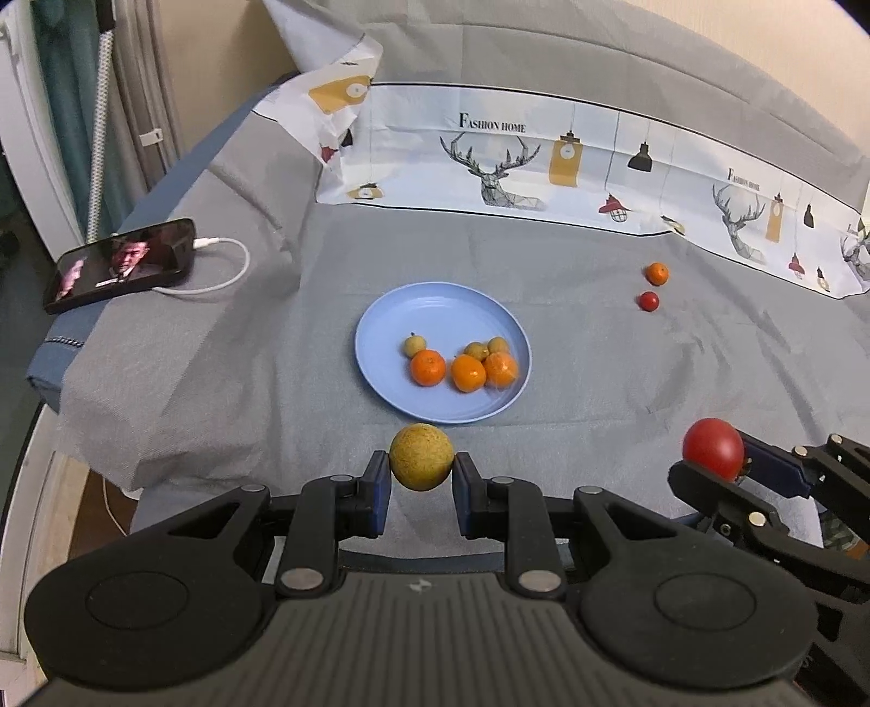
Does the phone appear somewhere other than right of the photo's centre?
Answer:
yes
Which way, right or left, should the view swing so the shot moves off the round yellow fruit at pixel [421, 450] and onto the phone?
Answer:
left
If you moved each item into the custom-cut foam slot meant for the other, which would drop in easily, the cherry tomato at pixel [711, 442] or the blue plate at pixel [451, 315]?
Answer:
the cherry tomato
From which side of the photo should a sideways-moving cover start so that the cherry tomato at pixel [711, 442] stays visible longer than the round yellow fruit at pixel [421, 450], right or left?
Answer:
left
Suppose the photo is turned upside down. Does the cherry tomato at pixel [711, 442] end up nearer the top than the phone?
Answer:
yes
